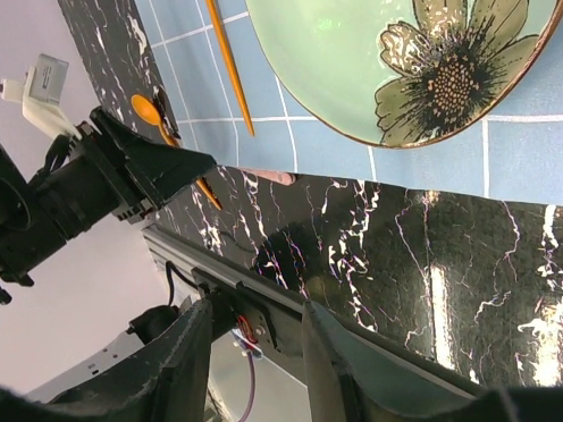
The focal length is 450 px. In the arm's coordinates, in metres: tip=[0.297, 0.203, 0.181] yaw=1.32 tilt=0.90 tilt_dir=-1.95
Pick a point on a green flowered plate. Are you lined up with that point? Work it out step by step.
Green flowered plate: pixel (398, 57)
Going straight down, the gripper lands at: (515, 142)
Error right in the image ≈ -0.073 m
Error up in the image ≈ 0.025 m
Image right, in the arm's axes = (cos(yaw), sin(yaw)) = (cos(1.32), sin(1.32)) = (0.248, 0.969)
Image up, in the arm's axes = (-sin(yaw), cos(yaw)) = (-0.969, 0.248)
Move = error right × image right + error up × image up = -0.073 × (0.248, 0.969) + 0.025 × (-0.969, 0.248) = (-0.042, -0.065) m
Goal = tip + move = (0.297, 0.203) + (-0.042, -0.065) = (0.255, 0.138) m
Length of the move = √((-0.042)² + (-0.065)²) = 0.077 m
Lined up (within 0.02 m)? 0.077 ≥ 0.02, so no
